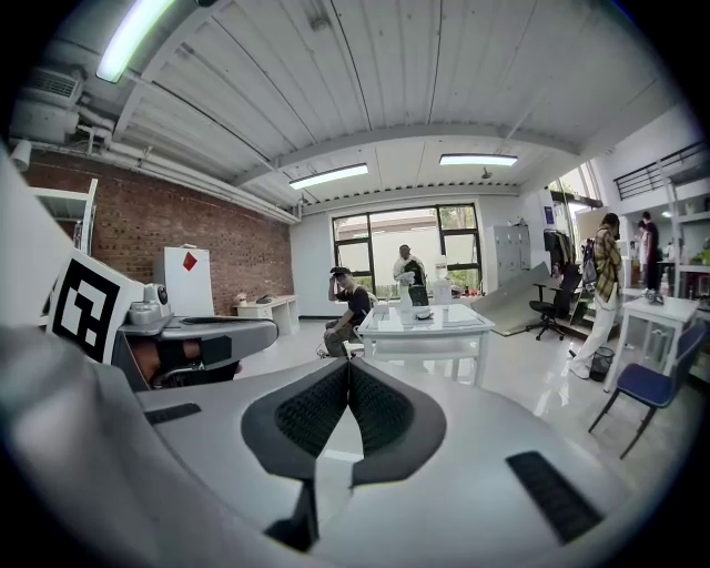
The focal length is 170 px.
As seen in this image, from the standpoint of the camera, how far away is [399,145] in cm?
197.9

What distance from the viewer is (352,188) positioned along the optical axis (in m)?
3.26

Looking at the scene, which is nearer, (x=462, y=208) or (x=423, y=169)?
(x=423, y=169)

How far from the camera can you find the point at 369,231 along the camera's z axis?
399.8 cm

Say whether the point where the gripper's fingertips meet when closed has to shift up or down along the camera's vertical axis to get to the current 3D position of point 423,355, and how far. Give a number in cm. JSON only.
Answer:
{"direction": "down", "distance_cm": 44.0}

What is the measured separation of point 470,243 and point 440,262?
123.8 cm

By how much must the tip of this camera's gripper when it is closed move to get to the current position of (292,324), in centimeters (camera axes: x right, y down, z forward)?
(-119.3, 91.9, 316.3)

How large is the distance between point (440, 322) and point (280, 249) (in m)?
3.73

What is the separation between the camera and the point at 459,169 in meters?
2.46

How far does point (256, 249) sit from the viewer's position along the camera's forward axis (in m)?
3.06

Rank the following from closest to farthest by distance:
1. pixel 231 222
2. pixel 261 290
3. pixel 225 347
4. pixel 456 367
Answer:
1. pixel 225 347
2. pixel 456 367
3. pixel 231 222
4. pixel 261 290

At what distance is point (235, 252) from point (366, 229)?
289.8 cm

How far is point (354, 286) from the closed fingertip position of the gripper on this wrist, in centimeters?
181.8

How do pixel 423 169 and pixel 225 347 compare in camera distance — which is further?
pixel 423 169

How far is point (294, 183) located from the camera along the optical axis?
221.3 centimetres

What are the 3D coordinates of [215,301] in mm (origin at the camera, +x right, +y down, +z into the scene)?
(-2046, 366, 2129)

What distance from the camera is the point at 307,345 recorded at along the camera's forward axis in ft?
8.53

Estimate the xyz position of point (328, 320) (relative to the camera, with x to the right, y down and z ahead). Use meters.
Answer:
(-0.539, 1.055, 4.027)

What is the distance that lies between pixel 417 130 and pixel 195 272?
2.99 meters

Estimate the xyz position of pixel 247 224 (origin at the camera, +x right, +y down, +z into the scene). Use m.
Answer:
(-1.960, -1.001, 2.833)

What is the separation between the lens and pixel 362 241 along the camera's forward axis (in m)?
4.06

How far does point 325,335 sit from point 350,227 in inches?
119.92

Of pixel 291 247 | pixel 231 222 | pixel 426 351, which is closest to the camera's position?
pixel 426 351

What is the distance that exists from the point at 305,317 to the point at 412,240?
3.29 m

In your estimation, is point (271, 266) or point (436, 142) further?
point (271, 266)

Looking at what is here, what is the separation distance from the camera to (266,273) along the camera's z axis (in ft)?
10.86

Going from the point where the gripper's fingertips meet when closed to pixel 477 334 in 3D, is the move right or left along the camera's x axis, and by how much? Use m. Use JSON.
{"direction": "right", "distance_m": 0.718}
